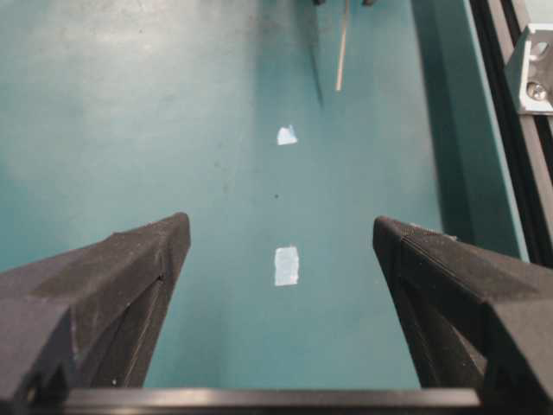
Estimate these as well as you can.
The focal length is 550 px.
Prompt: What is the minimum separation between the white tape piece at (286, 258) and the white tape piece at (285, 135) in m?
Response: 0.058 meters.

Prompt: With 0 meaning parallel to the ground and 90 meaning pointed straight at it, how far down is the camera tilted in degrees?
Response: 59°.

